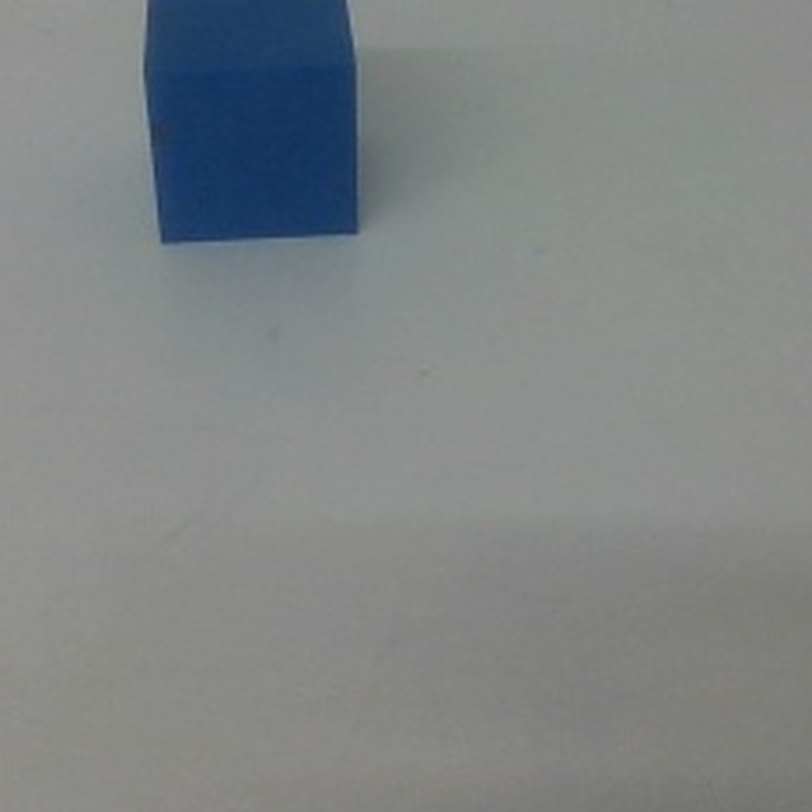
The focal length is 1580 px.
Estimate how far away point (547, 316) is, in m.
0.380
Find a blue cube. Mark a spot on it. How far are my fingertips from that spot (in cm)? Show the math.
Where the fingertips would meet: pixel (483, 595), depth ≈ 11.9 cm
Blue cube: pixel (250, 33), depth ≈ 38.5 cm
Ahead = object depth − fingertip depth = 38.5 − 11.9 = 26.6 cm
Right of the fingertips ≈ -4.8 cm
Down from the fingertips ≈ -7.3 cm
Distance = √(ahead² + right² + down²) = √(26.6² + (-4.8)² + (-7.3)²) = 28.0 cm
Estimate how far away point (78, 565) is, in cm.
31.3
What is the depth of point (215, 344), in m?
0.371
